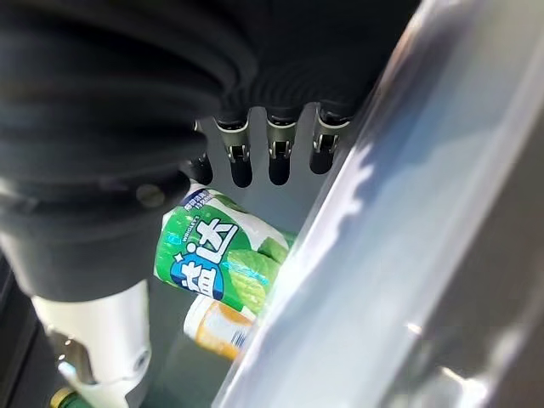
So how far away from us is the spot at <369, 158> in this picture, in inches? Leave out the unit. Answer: 4.2
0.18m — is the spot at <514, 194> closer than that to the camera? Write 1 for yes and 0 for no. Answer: 1
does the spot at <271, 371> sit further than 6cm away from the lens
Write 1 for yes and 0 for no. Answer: 1
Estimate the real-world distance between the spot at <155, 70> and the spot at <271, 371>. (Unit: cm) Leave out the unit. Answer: 10.5
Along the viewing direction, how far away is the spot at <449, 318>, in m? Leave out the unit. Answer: 0.080
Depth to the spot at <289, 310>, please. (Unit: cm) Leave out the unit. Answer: 11.0
